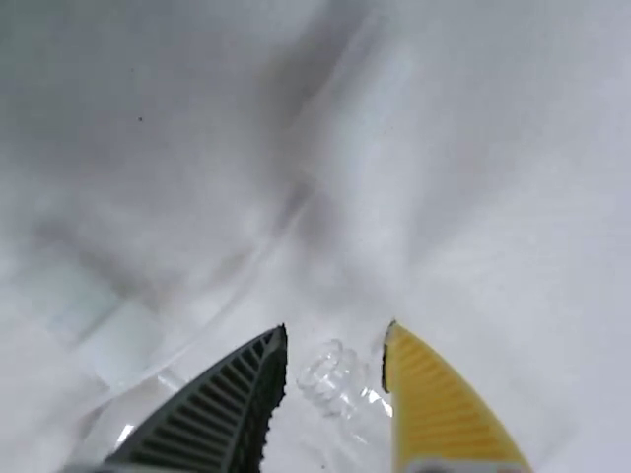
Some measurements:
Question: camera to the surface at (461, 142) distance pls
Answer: Depth: 0.130 metres.

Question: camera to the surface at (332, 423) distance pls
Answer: Depth: 0.168 metres.

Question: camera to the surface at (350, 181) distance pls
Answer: Depth: 0.129 metres.

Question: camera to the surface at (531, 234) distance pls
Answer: Depth: 0.146 metres.

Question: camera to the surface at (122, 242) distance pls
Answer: Depth: 0.127 metres.

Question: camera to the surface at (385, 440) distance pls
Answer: Depth: 0.177 metres.

